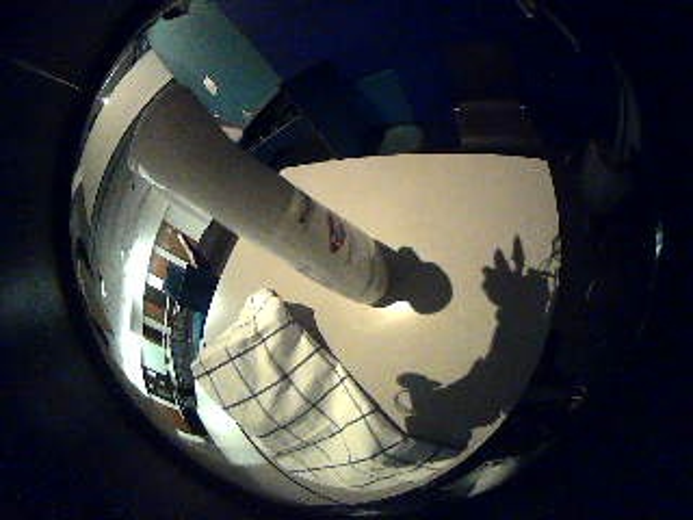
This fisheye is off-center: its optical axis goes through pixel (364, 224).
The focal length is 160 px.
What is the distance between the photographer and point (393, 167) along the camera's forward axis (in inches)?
12.42

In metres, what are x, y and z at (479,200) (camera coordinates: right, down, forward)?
(0.156, -0.024, 0.197)

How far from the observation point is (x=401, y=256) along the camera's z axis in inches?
8.41

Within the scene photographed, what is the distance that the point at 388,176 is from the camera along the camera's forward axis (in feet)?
1.01

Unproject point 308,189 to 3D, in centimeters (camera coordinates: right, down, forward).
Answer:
(-16.3, -7.9, 43.7)

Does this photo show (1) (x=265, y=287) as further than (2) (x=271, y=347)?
Yes

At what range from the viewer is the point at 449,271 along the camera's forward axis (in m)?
0.17

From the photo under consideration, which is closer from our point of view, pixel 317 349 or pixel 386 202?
pixel 317 349

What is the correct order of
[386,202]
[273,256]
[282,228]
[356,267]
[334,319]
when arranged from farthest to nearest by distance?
1. [273,256]
2. [386,202]
3. [334,319]
4. [356,267]
5. [282,228]

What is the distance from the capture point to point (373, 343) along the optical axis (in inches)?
6.63

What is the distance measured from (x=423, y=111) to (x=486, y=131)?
550mm

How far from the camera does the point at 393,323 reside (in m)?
0.17

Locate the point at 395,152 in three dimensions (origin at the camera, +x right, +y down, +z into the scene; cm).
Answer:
(19.7, -45.5, 108.2)

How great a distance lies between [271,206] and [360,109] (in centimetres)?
141.4

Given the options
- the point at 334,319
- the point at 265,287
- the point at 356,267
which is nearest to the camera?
the point at 356,267

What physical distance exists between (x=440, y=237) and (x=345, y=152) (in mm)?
1064

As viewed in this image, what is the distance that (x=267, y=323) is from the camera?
16.9 cm

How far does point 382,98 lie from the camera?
1.07 meters

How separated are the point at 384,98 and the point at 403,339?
139.4 centimetres

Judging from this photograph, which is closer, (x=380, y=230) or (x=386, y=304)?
(x=386, y=304)

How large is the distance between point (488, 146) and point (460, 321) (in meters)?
0.89

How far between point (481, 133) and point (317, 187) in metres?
0.86

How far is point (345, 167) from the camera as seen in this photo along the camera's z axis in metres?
0.40
